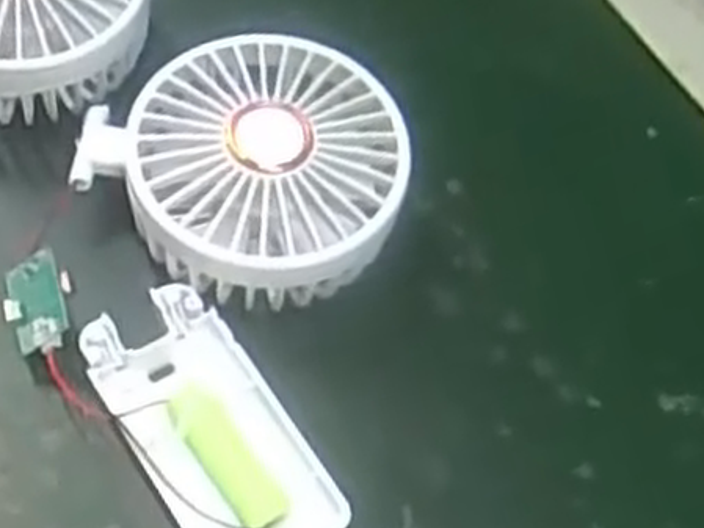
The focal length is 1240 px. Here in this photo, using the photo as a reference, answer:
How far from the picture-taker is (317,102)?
39.6cm

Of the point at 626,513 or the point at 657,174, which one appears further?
the point at 657,174

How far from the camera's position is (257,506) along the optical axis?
1.161ft

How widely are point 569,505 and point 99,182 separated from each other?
0.18 metres

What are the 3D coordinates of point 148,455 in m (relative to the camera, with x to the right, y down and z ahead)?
(-0.060, 0.056, 0.358)

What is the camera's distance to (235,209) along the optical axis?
38.1 cm

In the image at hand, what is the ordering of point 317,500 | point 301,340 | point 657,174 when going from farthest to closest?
point 657,174 > point 301,340 > point 317,500

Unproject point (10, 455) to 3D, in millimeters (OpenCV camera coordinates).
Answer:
(-103, 58, 364)

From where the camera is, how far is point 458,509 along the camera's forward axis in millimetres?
373

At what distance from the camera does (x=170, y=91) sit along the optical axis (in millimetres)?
388

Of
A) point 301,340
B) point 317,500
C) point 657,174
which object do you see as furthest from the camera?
point 657,174

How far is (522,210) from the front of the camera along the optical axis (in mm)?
434

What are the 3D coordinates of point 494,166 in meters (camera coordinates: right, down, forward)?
(0.050, -0.034, 0.443)

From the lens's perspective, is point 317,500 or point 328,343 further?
point 328,343

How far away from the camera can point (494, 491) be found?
378mm

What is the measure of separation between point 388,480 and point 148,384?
7.9 centimetres

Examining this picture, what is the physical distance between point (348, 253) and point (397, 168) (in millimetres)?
33

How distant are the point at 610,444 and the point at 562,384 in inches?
0.94

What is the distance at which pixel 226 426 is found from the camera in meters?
0.37

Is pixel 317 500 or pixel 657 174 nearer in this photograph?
pixel 317 500

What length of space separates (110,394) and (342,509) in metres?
0.08

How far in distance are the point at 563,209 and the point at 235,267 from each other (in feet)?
0.43

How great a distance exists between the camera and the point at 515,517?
0.38 metres
